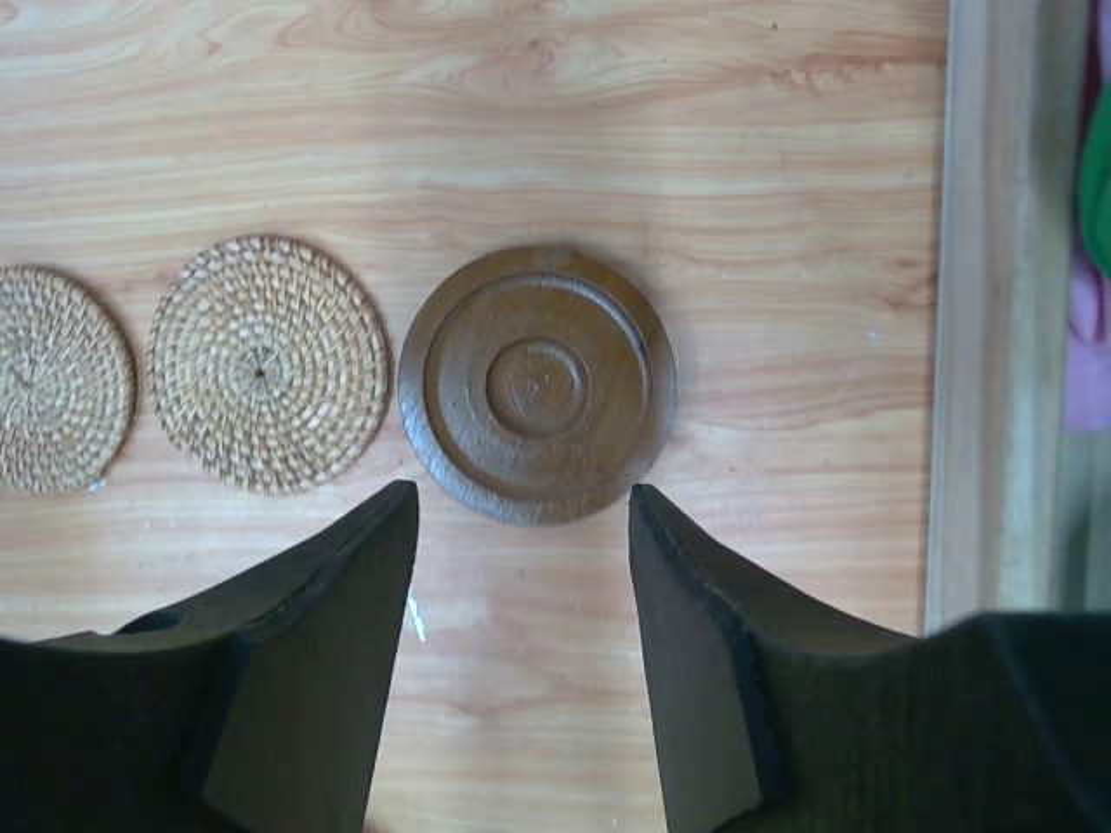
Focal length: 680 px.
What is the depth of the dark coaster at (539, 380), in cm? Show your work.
Real size ≈ 10.8 cm
Edges: (537, 247), (537, 523)
Size in pixels = 523 − 247 = 276 px
Distance = focal length × real size / size in pixels = 680 × 10.8 / 276 = 26.6 cm
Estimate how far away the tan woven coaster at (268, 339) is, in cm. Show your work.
Real size ≈ 10.6 cm
Edges: (269, 238), (269, 491)
Size in pixels = 491 − 238 = 253 px
Distance = focal length × real size / size in pixels = 680 × 10.6 / 253 = 28.5 cm
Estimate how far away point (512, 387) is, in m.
0.269
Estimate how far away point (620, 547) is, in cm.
27.8
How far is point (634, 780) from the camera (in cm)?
29.1
